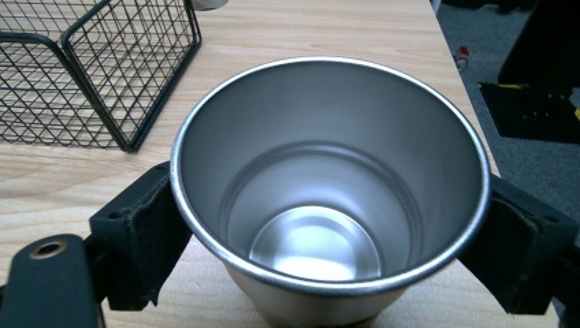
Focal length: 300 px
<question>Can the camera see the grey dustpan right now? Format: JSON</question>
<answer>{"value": false}</answer>
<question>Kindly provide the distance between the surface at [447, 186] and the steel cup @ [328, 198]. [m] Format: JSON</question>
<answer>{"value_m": 0.05}</answer>
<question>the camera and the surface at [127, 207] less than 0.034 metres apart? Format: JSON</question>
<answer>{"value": false}</answer>
